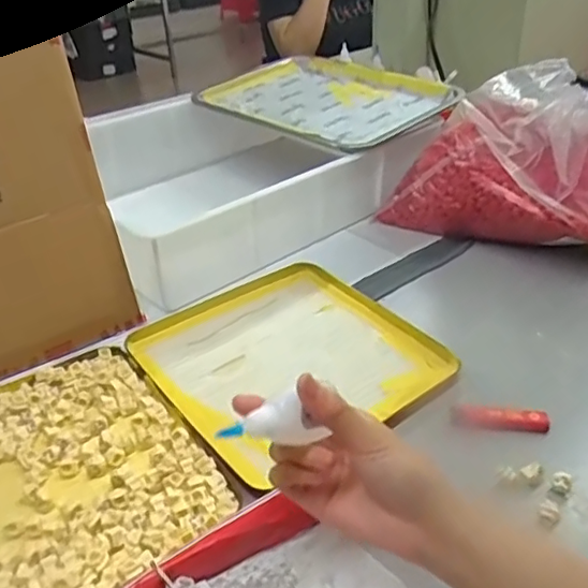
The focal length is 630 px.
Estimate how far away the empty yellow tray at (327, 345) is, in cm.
60.7
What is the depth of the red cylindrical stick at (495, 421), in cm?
53.3
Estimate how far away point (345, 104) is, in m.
0.930
